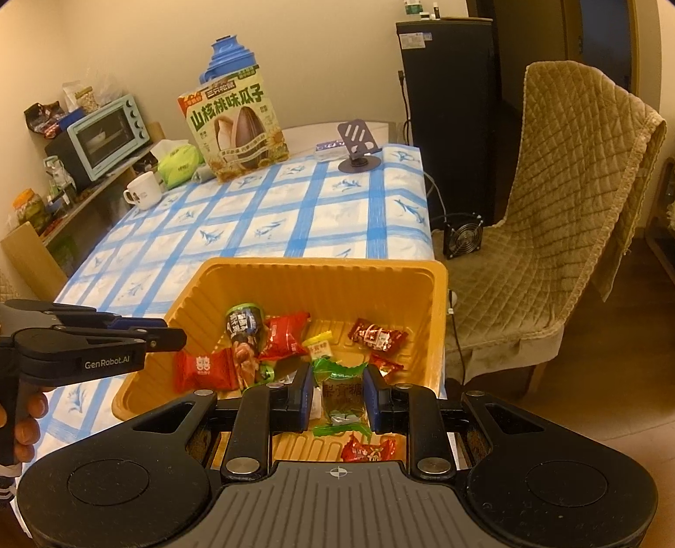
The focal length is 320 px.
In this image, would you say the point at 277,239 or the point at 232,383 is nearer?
the point at 232,383

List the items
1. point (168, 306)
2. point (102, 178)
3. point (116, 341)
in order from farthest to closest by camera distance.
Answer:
point (102, 178), point (168, 306), point (116, 341)

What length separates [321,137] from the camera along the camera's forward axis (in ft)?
2.751

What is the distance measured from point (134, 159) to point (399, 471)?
1.643 meters

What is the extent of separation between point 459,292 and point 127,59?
69.83 inches

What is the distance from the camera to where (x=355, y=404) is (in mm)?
122

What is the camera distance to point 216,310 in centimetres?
36.5

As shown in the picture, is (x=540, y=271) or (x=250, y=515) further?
(x=540, y=271)

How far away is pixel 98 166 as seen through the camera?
112.2cm

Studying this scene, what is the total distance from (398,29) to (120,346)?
40.89 inches

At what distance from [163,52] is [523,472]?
1.734 meters

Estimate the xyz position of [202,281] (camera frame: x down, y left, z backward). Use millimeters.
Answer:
(7, 155, -356)

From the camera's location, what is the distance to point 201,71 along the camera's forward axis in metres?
1.187

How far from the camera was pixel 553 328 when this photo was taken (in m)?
0.635

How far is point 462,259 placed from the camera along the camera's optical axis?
2.800 ft

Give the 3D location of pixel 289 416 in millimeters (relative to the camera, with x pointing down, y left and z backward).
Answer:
(40, 14, -85)

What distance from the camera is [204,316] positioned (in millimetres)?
350
